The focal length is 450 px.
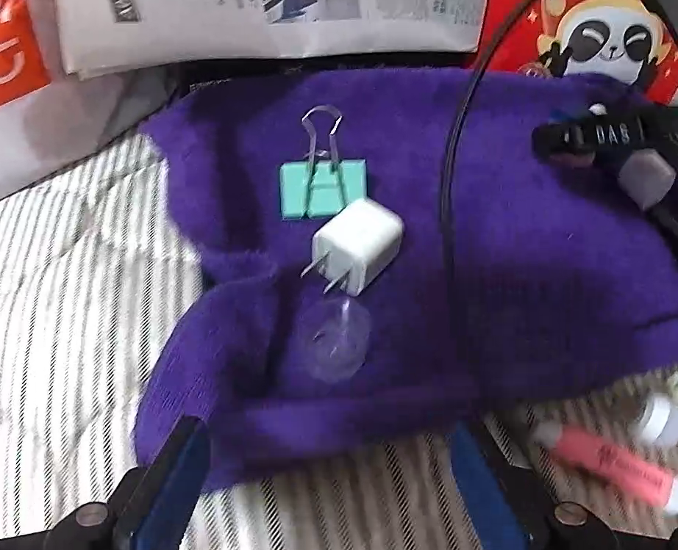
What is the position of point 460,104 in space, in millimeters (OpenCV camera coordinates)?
(79, -111, 271)

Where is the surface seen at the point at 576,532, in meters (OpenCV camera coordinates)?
(0.043, 0.046, 0.063)

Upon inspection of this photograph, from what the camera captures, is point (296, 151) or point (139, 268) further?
point (296, 151)

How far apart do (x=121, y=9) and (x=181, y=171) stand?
0.084 m

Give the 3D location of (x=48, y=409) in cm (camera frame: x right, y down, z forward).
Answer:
(-12.8, 5.7, 16.3)

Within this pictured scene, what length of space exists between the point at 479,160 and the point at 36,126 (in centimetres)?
26.6

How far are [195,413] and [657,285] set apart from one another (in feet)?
0.821

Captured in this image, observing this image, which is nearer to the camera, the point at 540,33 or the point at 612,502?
the point at 612,502

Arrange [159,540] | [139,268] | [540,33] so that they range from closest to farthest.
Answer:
[159,540], [139,268], [540,33]

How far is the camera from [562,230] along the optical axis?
23.5cm

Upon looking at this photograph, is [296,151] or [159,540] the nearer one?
[159,540]

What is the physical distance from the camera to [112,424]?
16.2 centimetres

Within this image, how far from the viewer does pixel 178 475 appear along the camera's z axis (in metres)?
0.086

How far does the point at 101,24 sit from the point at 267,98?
0.121 metres

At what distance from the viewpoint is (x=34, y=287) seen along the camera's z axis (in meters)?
0.201

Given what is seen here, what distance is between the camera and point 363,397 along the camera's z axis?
13.8cm

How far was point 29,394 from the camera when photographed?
16.5 cm

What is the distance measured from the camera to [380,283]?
0.204m

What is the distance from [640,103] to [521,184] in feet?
0.515

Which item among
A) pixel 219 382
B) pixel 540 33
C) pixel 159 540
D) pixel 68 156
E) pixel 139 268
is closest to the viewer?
pixel 159 540

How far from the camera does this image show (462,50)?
0.928ft

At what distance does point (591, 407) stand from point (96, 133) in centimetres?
31.9

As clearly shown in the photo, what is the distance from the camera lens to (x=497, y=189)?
0.823ft
